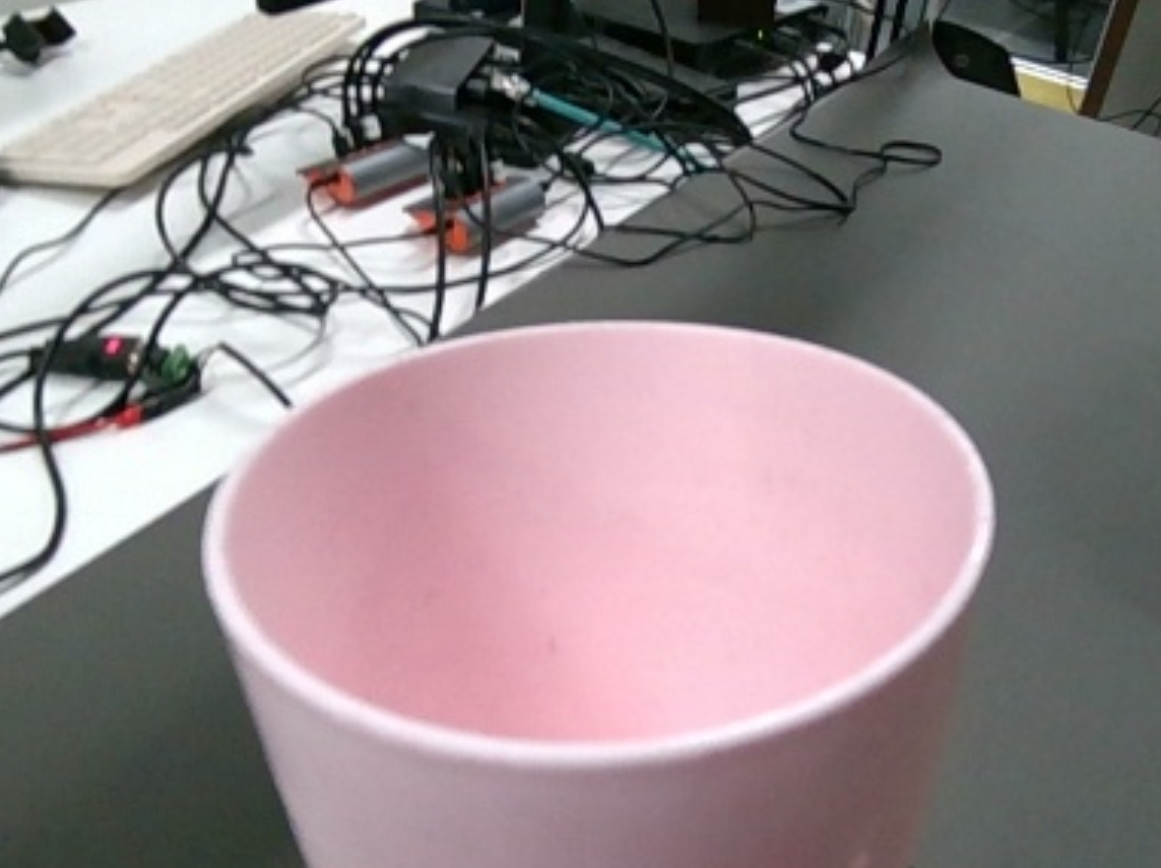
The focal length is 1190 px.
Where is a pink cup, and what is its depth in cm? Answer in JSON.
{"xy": [589, 604], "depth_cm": 15.1}
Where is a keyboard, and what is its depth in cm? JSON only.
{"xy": [135, 126], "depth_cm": 93.6}
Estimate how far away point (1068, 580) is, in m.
0.657
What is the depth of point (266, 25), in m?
1.137
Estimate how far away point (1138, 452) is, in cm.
76.7
